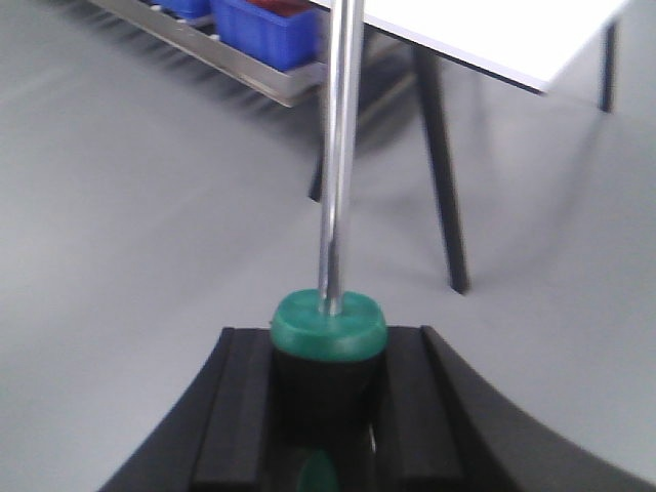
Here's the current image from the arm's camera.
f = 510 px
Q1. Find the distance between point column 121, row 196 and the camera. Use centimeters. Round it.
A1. 172 centimeters

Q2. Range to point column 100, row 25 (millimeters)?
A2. 2474 millimeters

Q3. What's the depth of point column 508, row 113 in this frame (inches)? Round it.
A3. 74 inches

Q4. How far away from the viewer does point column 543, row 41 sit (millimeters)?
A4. 859 millimeters

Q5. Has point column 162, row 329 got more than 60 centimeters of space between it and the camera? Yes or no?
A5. yes

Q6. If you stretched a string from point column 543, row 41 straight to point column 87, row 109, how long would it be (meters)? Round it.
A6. 1.77 meters

